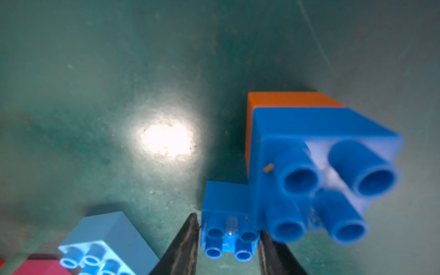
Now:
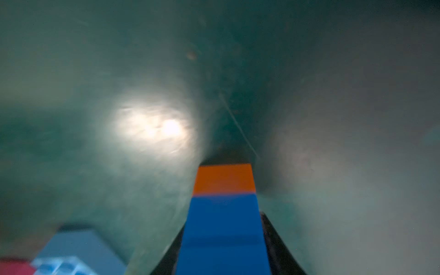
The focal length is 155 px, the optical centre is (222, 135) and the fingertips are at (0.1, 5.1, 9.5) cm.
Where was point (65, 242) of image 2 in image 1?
[91, 226]
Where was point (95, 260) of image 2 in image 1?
[124, 248]
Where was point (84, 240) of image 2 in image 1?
[112, 223]
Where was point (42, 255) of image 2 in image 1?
[68, 242]
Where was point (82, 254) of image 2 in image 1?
[111, 241]
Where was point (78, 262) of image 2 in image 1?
[107, 249]
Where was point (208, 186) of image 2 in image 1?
[273, 101]
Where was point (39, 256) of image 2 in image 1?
[64, 244]
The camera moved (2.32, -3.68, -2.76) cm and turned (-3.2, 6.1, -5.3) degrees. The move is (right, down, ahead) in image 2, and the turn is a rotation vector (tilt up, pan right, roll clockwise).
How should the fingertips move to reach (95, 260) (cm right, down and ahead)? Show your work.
Same point in image 1: (124, 248)
Lens distortion: small, but non-square pixels can throw off triangulation
Estimated depth ≈ 12.9 cm
Right of the camera ≈ -10.7 cm
Down from the camera ≈ 9.8 cm
From the fingertips = (right, down, depth) - fingertips = (-10.7, 9.8, 12.9) - (0.1, 5.1, 9.5) = (-10.8, 4.7, 3.4) cm
Would the fingertips close on that exact spot? no
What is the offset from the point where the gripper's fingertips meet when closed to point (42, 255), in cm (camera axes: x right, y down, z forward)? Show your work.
Same point in image 1: (68, 242)
Lens distortion: small, but non-square pixels can throw off triangulation
Estimated depth ≈ 11.7 cm
Right of the camera ≈ -13.7 cm
Down from the camera ≈ 8.5 cm
From the fingertips = (right, down, depth) - fingertips = (-13.7, 8.5, 11.7) - (0.1, 5.1, 9.5) = (-13.8, 3.4, 2.2) cm
Would the fingertips close on that exact spot? no
